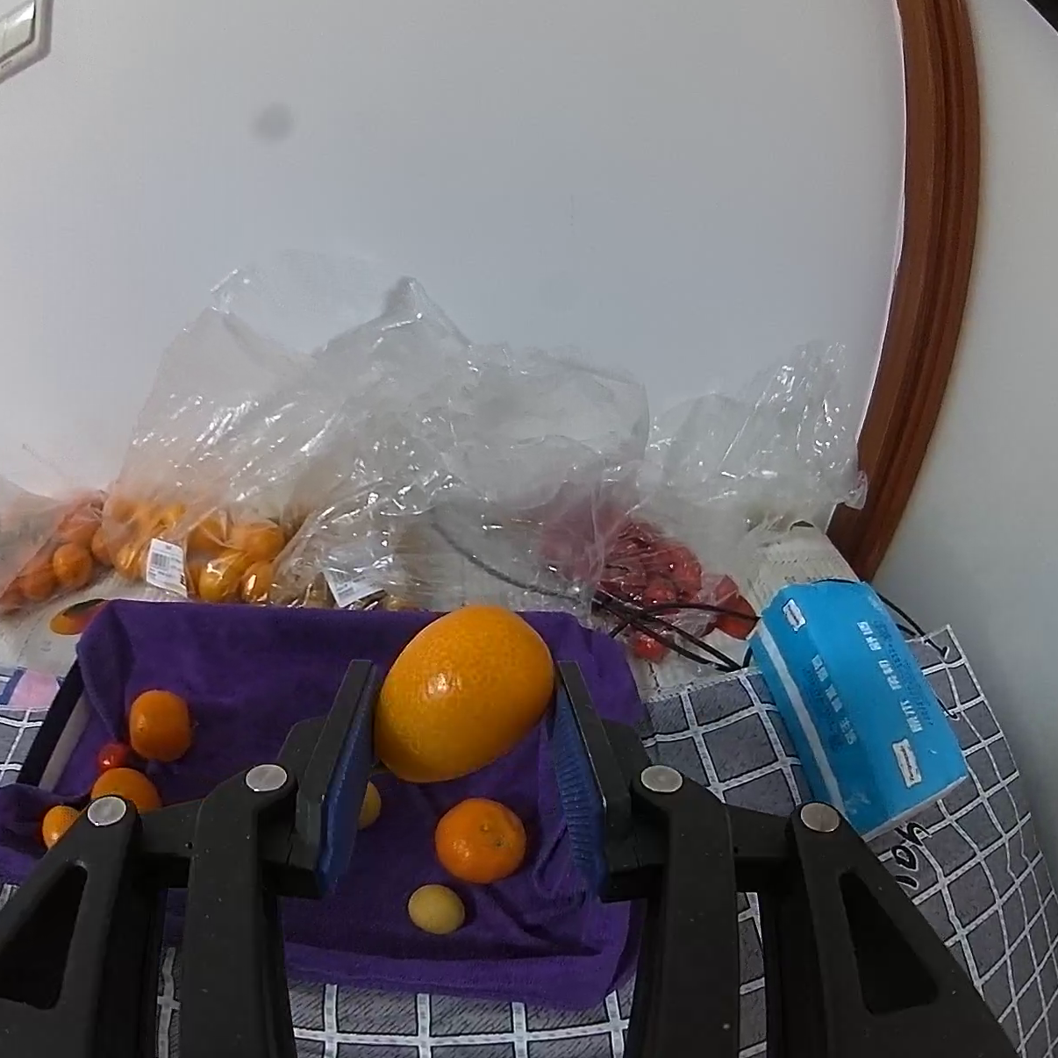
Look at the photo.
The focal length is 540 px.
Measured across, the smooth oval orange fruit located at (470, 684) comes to 2.9 cm.
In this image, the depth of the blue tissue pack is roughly 19.6 cm.
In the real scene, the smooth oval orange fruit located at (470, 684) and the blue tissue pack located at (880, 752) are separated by 24.1 cm, point to point.
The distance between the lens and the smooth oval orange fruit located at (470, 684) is 10.0 cm.
